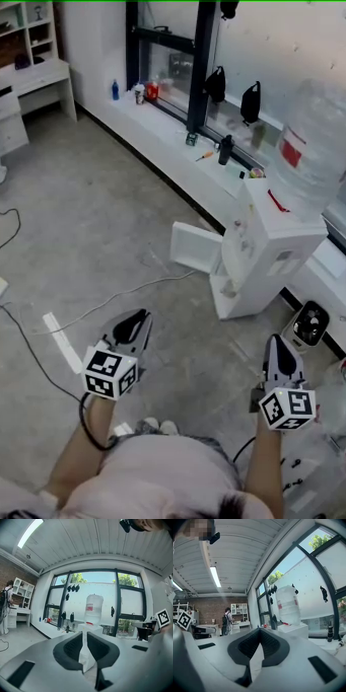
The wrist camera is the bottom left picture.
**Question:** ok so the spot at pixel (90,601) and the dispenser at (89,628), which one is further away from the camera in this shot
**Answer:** spot at pixel (90,601)

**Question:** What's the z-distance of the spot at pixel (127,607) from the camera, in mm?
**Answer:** 1166

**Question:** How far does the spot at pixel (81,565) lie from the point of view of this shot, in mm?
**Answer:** 1552

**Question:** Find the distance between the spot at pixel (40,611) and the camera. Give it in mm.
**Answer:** 1670

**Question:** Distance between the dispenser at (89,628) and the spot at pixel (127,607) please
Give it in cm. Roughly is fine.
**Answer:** 124

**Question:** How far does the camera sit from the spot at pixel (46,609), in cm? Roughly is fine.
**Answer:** 189

